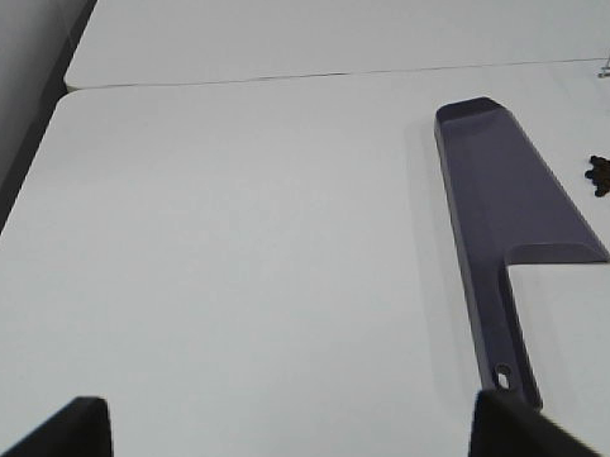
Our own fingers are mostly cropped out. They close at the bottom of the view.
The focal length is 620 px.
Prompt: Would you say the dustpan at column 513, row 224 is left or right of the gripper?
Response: right

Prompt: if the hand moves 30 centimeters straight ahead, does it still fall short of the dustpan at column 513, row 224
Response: yes

